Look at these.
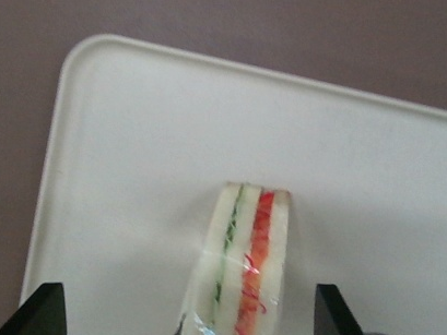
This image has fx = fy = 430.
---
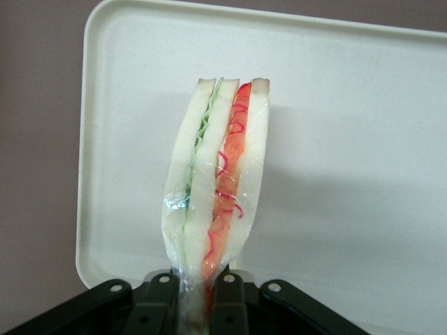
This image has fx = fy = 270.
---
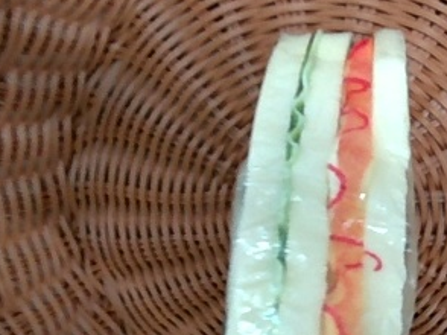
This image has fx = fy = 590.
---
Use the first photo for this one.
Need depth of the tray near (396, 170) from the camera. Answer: 29.3 cm
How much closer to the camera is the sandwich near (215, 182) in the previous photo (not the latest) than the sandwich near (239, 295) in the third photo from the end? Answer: 10.7 cm
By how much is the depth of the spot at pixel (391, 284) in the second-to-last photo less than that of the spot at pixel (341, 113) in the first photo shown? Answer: 5.1 cm
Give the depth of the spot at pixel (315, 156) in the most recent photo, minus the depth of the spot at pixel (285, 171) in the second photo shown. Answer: -5.7 cm
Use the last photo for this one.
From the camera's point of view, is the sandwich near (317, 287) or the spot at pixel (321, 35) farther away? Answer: The spot at pixel (321, 35)
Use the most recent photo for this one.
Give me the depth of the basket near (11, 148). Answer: 24.6 cm
